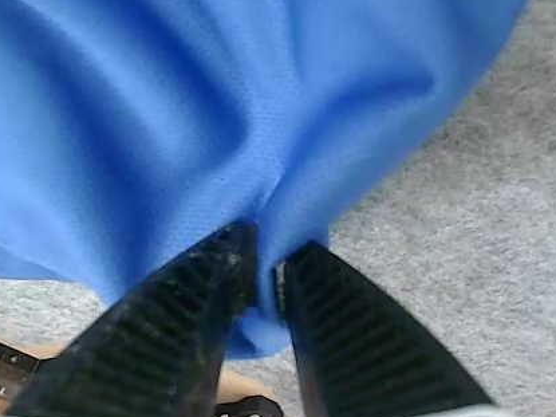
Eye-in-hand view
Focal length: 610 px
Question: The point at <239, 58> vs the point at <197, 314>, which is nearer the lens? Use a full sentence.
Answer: Weighing the point at <239, 58> against the point at <197, 314> for camera distance, the nearer is the point at <197, 314>.

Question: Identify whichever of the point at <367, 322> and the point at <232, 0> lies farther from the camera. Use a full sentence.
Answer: Of the point at <367, 322> and the point at <232, 0>, the one farther from the camera is the point at <232, 0>.

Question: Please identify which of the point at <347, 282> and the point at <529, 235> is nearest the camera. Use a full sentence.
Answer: Of the point at <347, 282> and the point at <529, 235>, the camera is closer to the point at <347, 282>.

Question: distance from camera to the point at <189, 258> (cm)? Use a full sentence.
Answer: The point at <189, 258> appears at a camera distance of 12.0 centimeters.

